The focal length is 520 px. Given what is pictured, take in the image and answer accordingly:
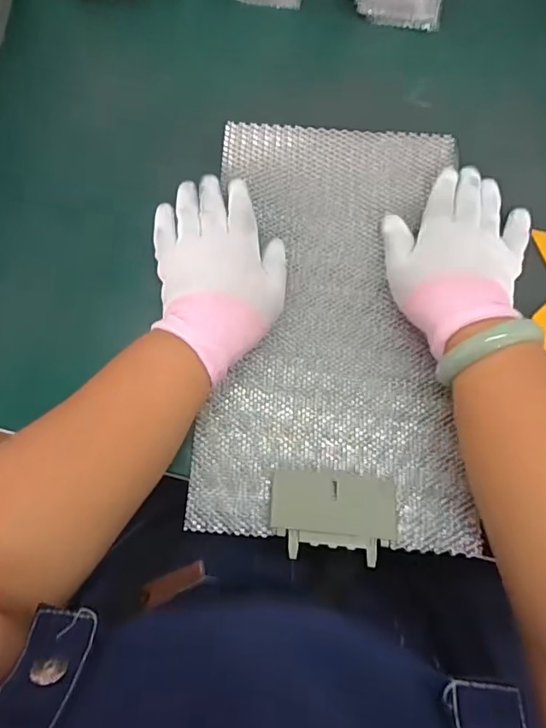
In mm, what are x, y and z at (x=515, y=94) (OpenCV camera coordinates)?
(239, -266, 503)

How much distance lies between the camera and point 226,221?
400mm

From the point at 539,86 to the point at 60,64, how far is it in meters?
0.470

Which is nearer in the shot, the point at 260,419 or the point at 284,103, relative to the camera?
the point at 260,419

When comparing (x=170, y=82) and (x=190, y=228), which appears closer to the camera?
(x=190, y=228)

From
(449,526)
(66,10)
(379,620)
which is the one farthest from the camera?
(66,10)

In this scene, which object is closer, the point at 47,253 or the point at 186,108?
the point at 47,253

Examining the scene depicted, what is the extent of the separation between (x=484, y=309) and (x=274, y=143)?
22.3 centimetres

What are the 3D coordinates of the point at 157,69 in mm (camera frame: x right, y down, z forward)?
(-121, -308, 507)

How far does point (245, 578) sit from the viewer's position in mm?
420

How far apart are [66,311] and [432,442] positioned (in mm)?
307

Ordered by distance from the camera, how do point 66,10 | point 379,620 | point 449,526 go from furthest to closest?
point 66,10 > point 379,620 > point 449,526

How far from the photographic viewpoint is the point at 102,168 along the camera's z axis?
1.535 ft

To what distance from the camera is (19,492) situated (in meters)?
0.294

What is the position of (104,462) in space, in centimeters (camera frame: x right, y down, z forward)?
(-10.3, 5.9, 32.2)

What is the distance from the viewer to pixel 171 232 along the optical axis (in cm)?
40.8

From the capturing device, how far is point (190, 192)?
42.0 centimetres

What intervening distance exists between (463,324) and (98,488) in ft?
0.847

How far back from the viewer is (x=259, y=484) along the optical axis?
382mm

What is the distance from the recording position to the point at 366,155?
1.460 ft

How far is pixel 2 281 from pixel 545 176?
0.491 meters

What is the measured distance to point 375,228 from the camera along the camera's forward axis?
430 millimetres

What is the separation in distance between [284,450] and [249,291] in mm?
117
